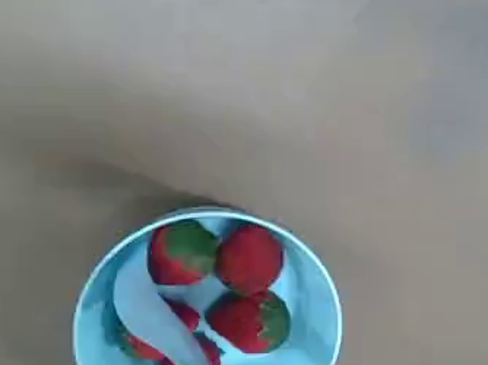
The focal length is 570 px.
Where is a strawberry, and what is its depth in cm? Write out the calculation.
Position in the image: (253, 321)
Endpoints: (213, 327), (290, 319)
Size in pixels = √((290 - 213)² + (327 - 319)²) = 77 px
Actual size ≈ 3.9 cm
Distance from the camera = focal length · actual size / size in pixels = 570 · 3.9 / 77 = 28.9 cm
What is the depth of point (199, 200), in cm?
28.1
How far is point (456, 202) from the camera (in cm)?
30.4
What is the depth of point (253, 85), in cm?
26.7
